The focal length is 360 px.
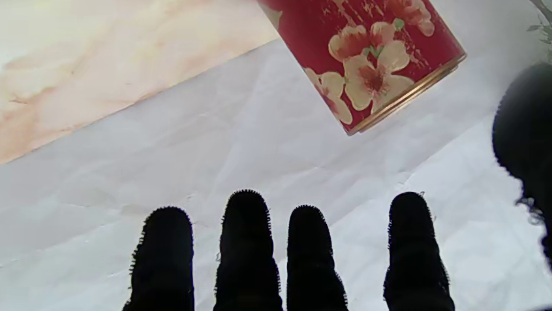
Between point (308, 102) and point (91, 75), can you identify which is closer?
point (91, 75)

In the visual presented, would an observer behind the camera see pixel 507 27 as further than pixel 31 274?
Yes

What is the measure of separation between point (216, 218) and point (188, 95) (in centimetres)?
14.3

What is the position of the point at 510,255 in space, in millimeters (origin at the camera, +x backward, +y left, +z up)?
(-457, -320, -137)

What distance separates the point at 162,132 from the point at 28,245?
0.514ft

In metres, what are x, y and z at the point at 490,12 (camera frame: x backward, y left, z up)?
(-0.541, -0.341, 0.228)

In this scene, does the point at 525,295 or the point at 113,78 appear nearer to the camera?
the point at 113,78

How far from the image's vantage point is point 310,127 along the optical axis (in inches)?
17.39

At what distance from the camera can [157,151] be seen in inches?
15.32

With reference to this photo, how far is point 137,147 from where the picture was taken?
38.4cm

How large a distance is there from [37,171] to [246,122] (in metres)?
0.208

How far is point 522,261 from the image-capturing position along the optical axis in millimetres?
459

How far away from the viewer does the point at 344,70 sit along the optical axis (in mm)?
214

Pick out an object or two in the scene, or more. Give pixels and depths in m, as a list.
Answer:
- tin (353, 30): 0.208 m

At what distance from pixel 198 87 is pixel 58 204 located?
182 millimetres

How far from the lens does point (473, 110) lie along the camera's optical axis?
497mm

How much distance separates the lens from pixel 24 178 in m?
0.346

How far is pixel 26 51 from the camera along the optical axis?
0.832ft
